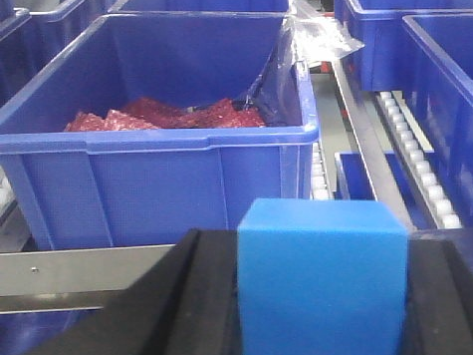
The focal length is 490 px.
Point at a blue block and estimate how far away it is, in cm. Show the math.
Location: (323, 291)
Opposite edges: (239, 294), (404, 294)
Size in pixels = 404 - 239 = 165 px
Real size: about 3.3 cm
Depth = focal length * real size / size in pixels = 490 * 3.3 / 165 = 9.8 cm
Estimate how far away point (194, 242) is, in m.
0.11
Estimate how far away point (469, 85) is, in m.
0.62
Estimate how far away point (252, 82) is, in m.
0.93
